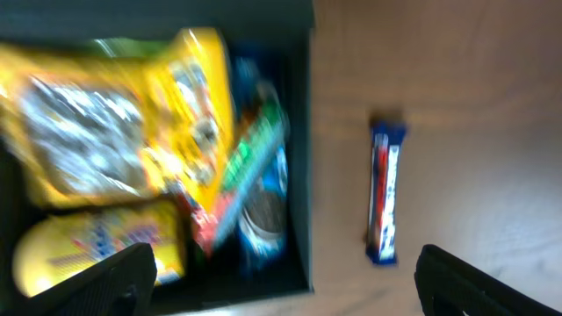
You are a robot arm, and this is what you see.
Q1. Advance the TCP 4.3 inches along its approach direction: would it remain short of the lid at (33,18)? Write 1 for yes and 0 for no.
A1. 0

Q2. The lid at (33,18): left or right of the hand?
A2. Left.

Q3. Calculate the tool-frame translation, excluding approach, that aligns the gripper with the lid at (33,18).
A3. Left: 4.8 inches, up: 2.9 inches.

